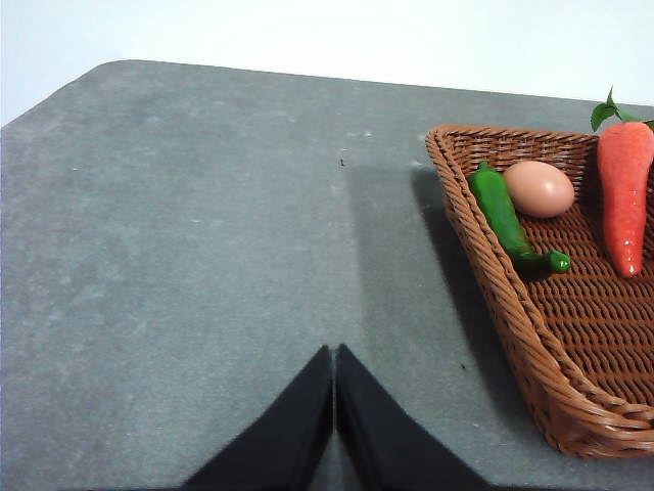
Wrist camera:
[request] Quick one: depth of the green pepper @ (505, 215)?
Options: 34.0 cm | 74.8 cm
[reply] 34.0 cm
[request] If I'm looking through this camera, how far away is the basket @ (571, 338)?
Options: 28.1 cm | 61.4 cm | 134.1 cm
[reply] 28.1 cm
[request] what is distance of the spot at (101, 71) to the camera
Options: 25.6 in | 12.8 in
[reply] 25.6 in
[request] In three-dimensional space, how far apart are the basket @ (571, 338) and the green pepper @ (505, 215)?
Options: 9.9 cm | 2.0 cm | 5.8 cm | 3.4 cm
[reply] 9.9 cm
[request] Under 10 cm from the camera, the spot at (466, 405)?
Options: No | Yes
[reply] No
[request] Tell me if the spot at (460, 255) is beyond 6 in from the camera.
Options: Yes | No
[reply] Yes
